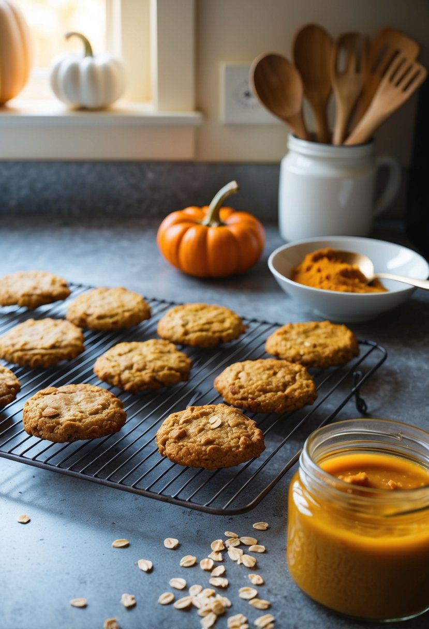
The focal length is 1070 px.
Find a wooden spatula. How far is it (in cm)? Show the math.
Location: (382, 62)
Opposite edges: (353, 124), (400, 32)
Size in the image = sqrt((400 - 353)^2 + (124 - 32)^2) = 103 px
Physical size ≈ 11.9 cm
Depth = focal length * physical size / size in the image = 1070 * 11.9 / 103 = 123.6 cm
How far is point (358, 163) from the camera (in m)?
1.23
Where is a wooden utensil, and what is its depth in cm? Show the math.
Location: (314, 73)
Opposite edges: (309, 24), (324, 142)
Size in the image = sqrt((324 - 309)^2 + (142 - 24)^2) = 119 px
Physical size ≈ 13.9 cm
Depth = focal length * physical size / size in the image = 1070 * 13.9 / 119 = 125.0 cm
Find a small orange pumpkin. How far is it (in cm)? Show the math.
Location: (212, 239)
Opposite edges: (157, 241), (263, 235)
Size in the image = sqrt((263 - 157)^2 + (241 - 235)^2) = 106 px
Physical size ≈ 11.9 cm
Depth = focal length * physical size / size in the image = 1070 * 11.9 / 106 = 120.1 cm
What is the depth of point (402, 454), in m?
0.82
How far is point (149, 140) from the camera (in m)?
1.33
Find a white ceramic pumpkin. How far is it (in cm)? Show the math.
Location: (87, 78)
Opposite edges: (50, 72), (124, 84)
Size in the image = sqrt((124 - 50)^2 + (84 - 72)^2) = 75 px
Physical size ≈ 9.1 cm
Depth = focal length * physical size / size in the image = 1070 * 9.1 / 75 = 129.8 cm
